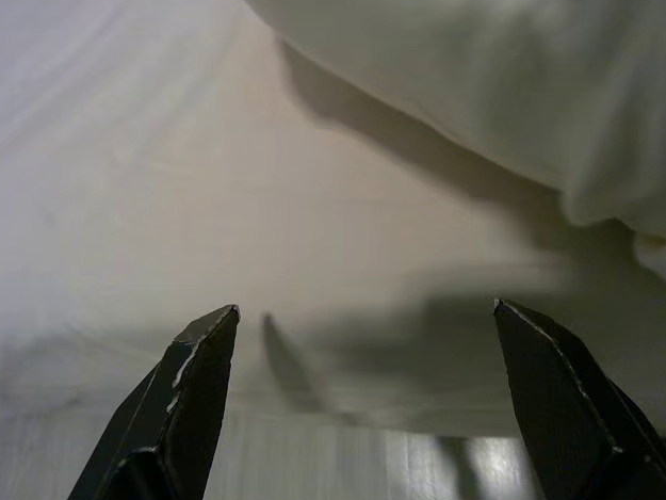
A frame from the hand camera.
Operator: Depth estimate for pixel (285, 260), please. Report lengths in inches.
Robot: 6.3
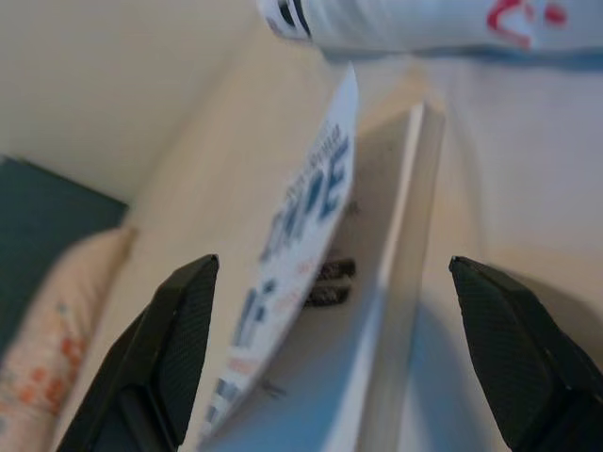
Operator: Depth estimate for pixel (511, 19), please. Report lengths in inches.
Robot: 5.0
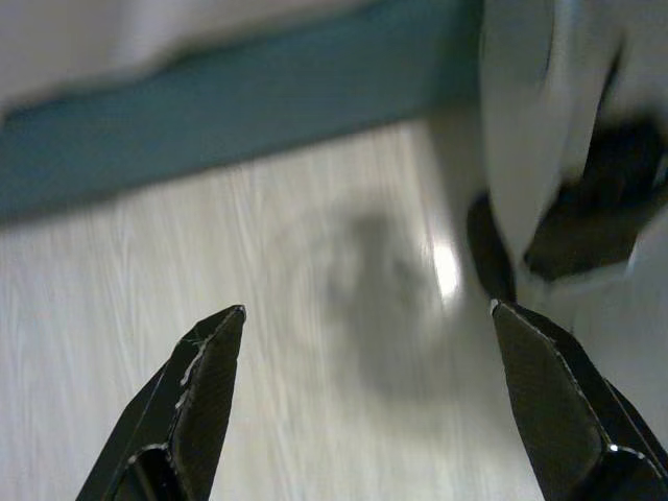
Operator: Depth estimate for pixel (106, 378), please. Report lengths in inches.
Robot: 22.9
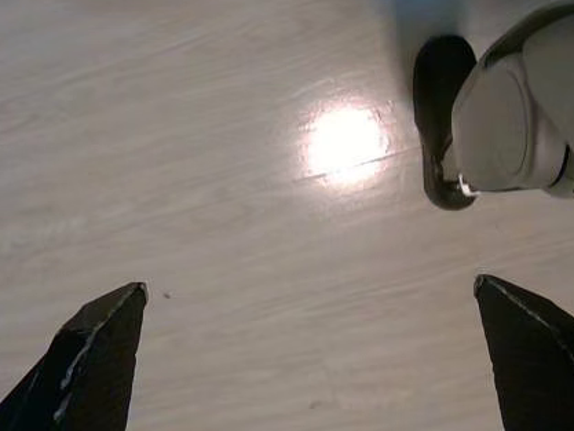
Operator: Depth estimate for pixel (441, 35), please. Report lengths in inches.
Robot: 23.0
